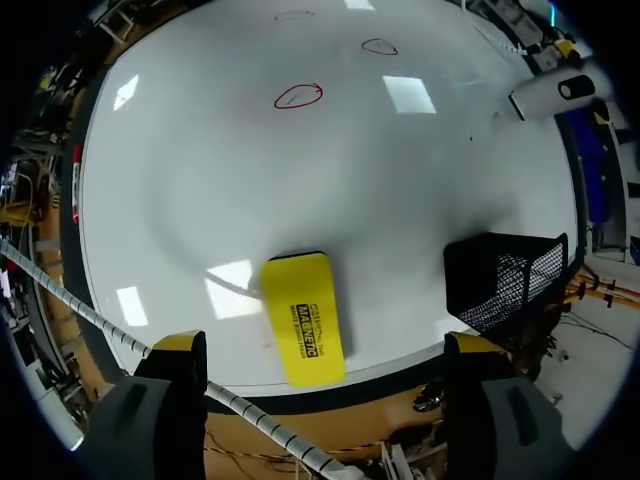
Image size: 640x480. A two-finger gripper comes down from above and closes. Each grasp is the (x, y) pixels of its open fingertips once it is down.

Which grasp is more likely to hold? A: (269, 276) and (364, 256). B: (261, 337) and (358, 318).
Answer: B

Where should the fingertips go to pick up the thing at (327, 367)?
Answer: [[264, 325], [350, 314]]

